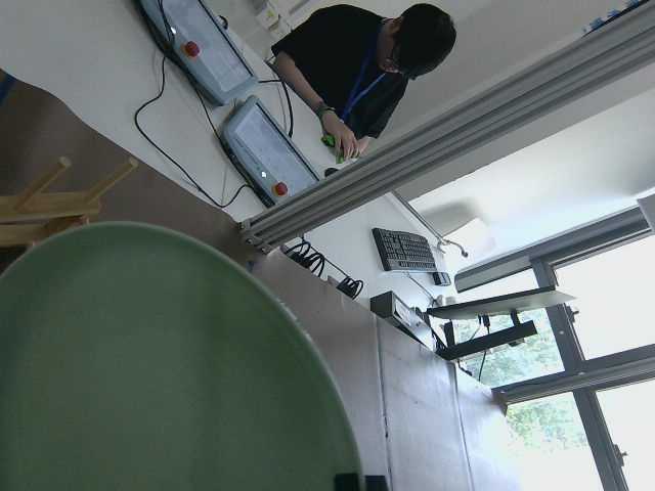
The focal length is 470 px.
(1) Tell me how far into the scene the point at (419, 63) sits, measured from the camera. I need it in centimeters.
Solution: The camera is 155.6 cm from the point at (419, 63).
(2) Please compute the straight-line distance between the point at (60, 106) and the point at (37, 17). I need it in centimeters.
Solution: About 27.4 cm.
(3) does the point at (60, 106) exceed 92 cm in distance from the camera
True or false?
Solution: false
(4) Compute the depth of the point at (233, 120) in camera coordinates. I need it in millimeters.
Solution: Somewhere near 1039 mm.
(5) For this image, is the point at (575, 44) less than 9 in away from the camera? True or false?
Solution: false
